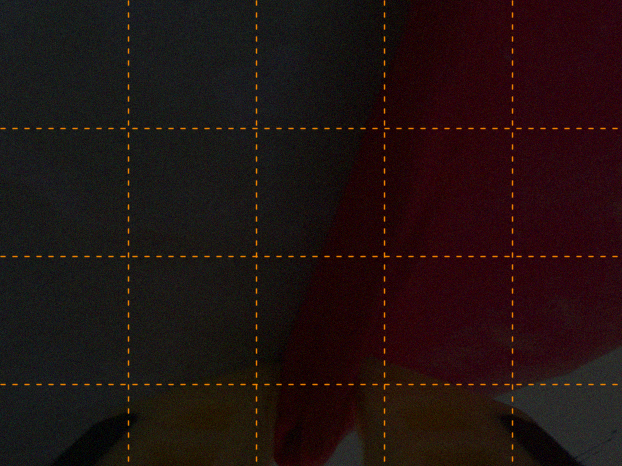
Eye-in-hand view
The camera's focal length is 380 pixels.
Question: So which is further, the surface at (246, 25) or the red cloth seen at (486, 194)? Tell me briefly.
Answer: The red cloth seen at (486, 194) is further.

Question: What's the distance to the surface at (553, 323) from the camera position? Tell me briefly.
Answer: I'd say 12.5 cm.

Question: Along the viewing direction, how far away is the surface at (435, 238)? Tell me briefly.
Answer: It's 8.5 cm away.

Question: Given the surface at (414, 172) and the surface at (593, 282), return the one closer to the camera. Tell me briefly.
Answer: The surface at (414, 172) is in front.

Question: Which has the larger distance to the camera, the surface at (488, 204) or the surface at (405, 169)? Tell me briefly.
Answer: The surface at (488, 204) is deeper.

